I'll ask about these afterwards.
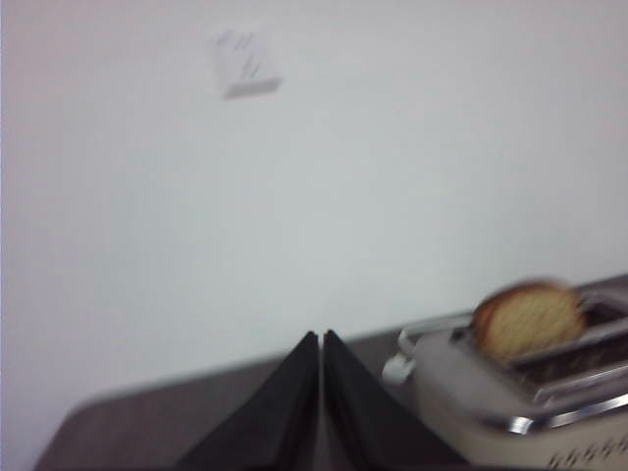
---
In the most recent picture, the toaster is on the right.
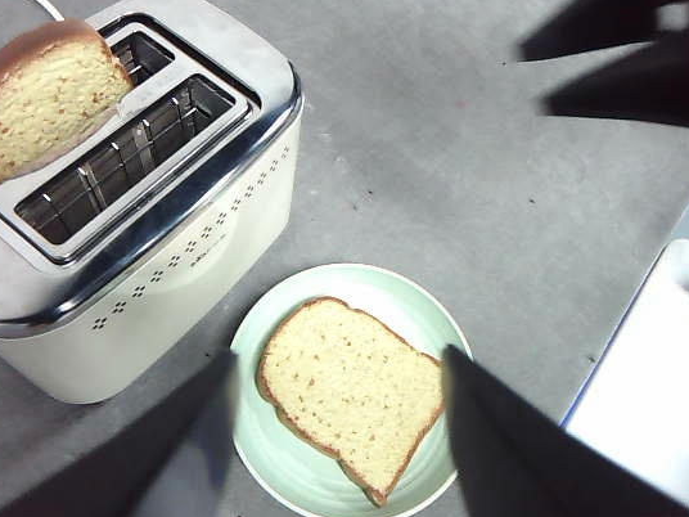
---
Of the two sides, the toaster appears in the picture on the left.
